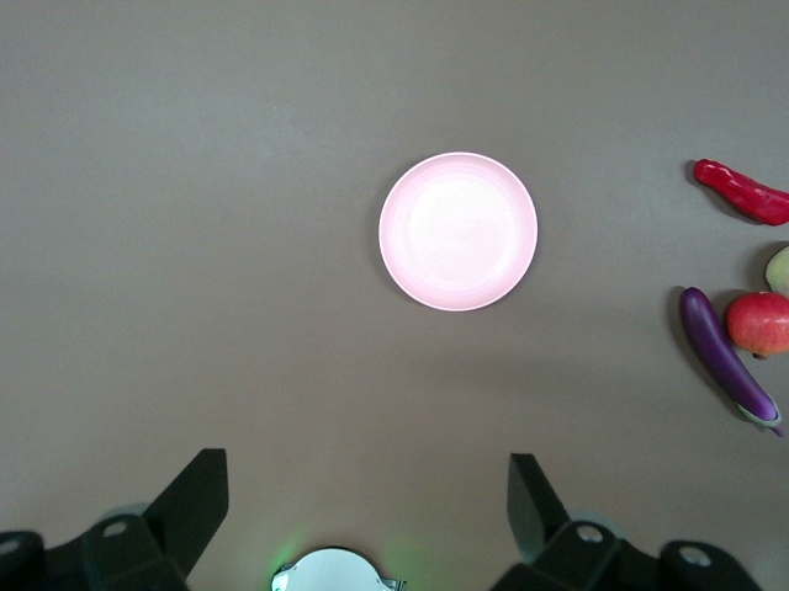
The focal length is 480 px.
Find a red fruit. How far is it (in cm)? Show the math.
Location: (757, 317)
Edges: (757, 293), (757, 356)
Size in pixels = 356 - 293 = 63 px
Physical size ≈ 8.3 cm
Depth = focal length · physical size / size in pixels = 480 · 8.3 / 63 = 63.2 cm
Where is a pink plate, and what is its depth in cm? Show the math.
Location: (459, 218)
Edges: (458, 153), (458, 310)
Size in pixels = 310 - 153 = 157 px
Physical size ≈ 19.8 cm
Depth = focal length · physical size / size in pixels = 480 · 19.8 / 157 = 60.5 cm
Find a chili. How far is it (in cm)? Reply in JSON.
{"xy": [766, 203], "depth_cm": 57.9}
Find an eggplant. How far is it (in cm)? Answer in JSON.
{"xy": [708, 337], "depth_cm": 60.9}
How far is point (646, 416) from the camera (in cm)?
67.1
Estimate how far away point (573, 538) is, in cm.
10.4
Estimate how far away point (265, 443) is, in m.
0.686
